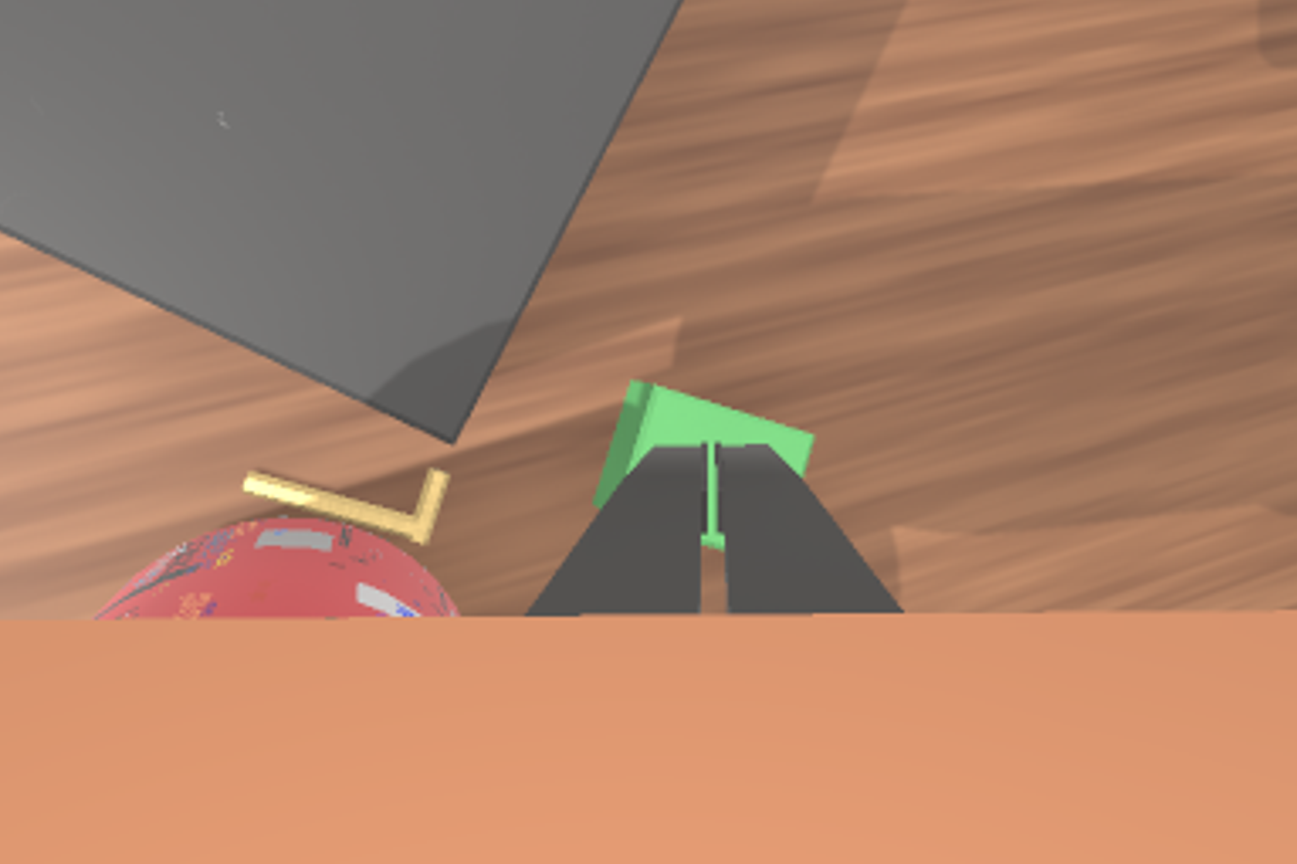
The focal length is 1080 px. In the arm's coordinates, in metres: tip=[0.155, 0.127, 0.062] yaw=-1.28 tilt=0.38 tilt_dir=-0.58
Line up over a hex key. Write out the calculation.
Hex key: pixel (357, 509)
Where the gripper would land: (595, 415)
Gap right in the image ≈ -0.047 m
Gap up in the image ≈ -0.016 m
Image right, in the arm's axes = (cos(yaw), sin(yaw)) = (cos(-1.28), sin(-1.28)) = (0.287, -0.958)
Image up, in the arm's axes = (-sin(yaw), cos(yaw)) = (0.958, 0.287)
Move = gap right · image right + gap up · image up = -0.047 · (0.287, -0.958) + (-0.016) · (0.958, 0.287) = (-0.029, 0.040) m
New position = tip + move = (0.155, 0.127) + (-0.029, 0.040) = (0.126, 0.167) m
Length of the move = √((-0.029)² + 0.040²) = 0.049 m
Lined up already (within 0.02 m)? 0.049 ≥ 0.02, so no
